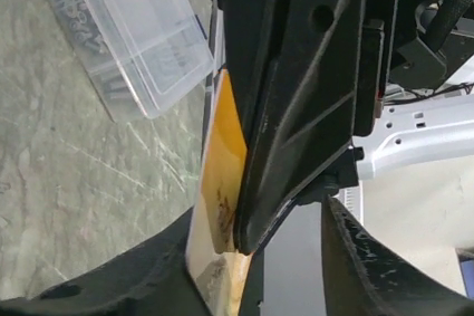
distance gripper fingertips→the orange credit card located at column 219, row 170? Use centimeters. Round it. 2 cm
